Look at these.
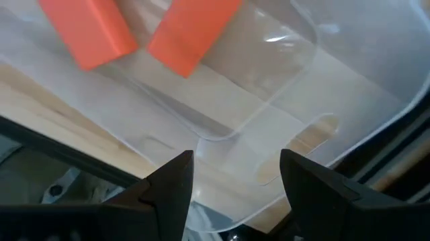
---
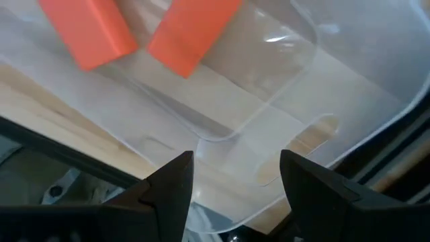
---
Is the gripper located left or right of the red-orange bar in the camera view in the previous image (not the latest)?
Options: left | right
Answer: right
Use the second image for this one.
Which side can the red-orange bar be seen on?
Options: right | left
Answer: left
